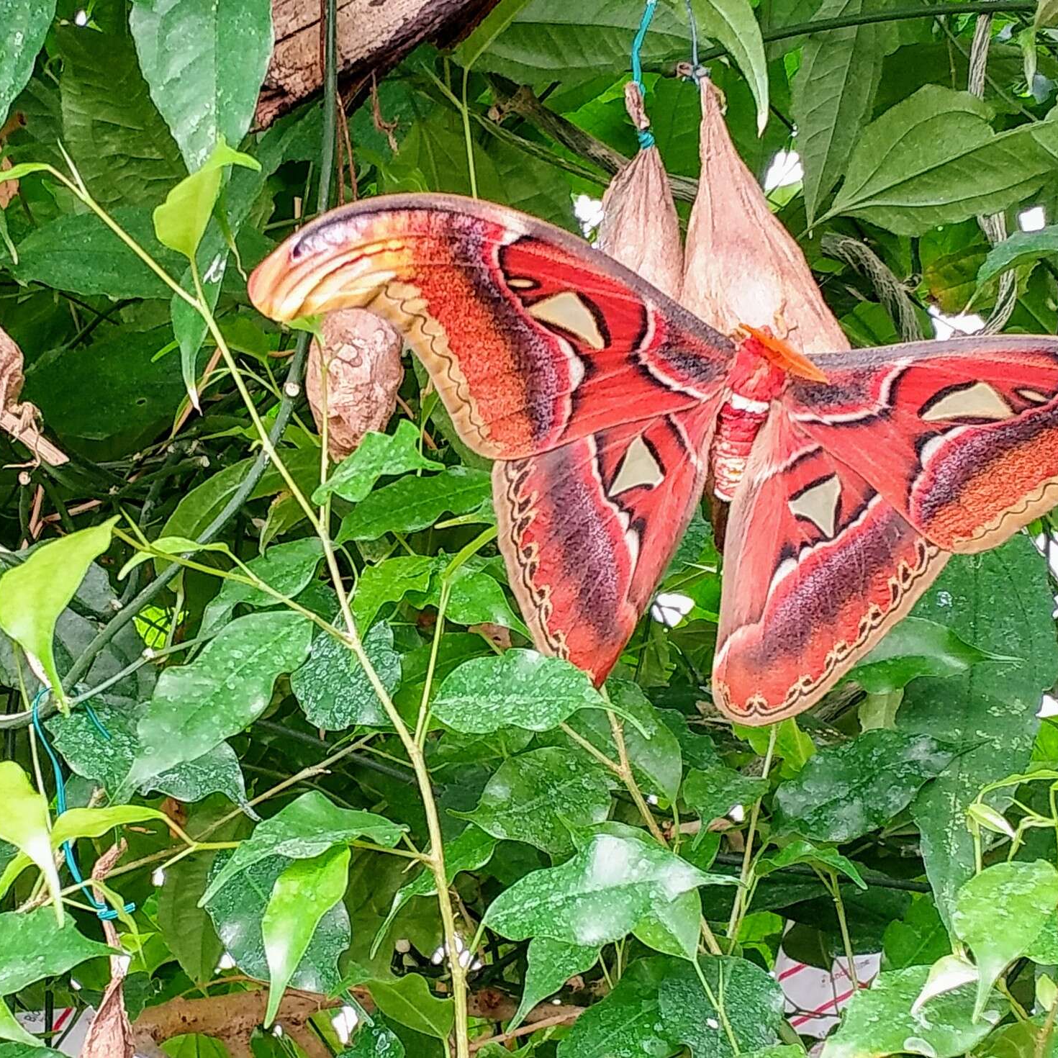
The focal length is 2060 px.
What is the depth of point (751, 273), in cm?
43.9
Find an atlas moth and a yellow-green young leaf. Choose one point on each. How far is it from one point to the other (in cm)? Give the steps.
Atlas moth: pixel (736, 432), depth ≈ 45.3 cm
Yellow-green young leaf: pixel (299, 914), depth ≈ 43.5 cm
Difference across the image ≈ 13.8 cm
Depth difference = 45.3 - 43.5 = 1.8 cm
Straight-line distance = sqrt(difference across the image^2 + depth difference^2) = sqrt(13.8^2 + 1.8^2) = 13.9 cm
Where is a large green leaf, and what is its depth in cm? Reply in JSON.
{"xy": [980, 697], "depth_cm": 54.9}
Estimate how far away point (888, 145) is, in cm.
59.1
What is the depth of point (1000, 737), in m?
0.54
